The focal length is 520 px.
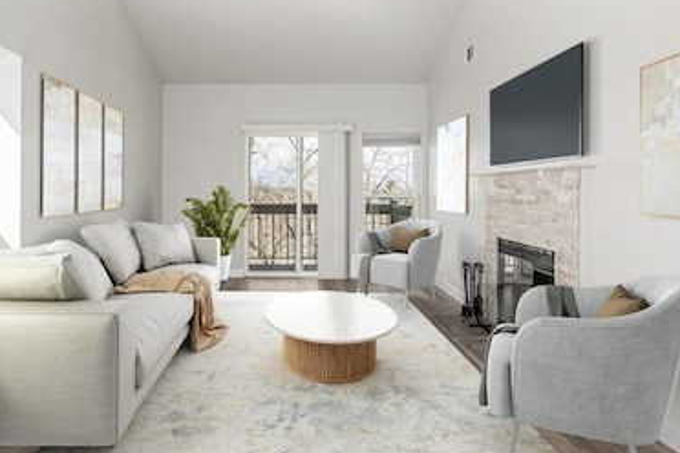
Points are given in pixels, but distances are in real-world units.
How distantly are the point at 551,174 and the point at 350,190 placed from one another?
12.1 feet

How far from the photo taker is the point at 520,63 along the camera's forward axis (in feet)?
14.0

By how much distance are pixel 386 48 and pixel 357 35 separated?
0.45 m

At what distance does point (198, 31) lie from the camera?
585 centimetres

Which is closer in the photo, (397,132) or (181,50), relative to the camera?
(181,50)

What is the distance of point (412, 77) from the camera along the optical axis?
23.0 feet

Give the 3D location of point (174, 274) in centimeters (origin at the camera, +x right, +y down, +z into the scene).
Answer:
(-126, 36, 389)

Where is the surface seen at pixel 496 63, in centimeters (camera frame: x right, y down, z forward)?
(137, -147, 475)

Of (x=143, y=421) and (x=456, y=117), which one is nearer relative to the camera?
(x=143, y=421)

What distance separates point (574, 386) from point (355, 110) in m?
5.42

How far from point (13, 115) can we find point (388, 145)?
494 cm

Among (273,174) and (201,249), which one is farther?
(273,174)

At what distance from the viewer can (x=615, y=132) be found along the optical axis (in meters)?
3.11

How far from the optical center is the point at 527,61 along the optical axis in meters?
4.15

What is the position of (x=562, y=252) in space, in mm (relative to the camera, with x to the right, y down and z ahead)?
(1460, 162, 3688)

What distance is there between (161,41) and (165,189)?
6.70 feet

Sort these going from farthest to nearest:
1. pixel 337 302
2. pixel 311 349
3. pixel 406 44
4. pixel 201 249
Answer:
1. pixel 406 44
2. pixel 201 249
3. pixel 337 302
4. pixel 311 349

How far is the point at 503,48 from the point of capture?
4.59 metres

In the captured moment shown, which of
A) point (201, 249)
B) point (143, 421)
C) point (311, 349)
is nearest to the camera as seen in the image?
point (143, 421)

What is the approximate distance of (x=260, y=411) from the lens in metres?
2.86

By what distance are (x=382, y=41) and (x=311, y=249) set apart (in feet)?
9.68

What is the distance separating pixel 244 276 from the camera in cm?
714

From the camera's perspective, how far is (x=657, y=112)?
2.73 m
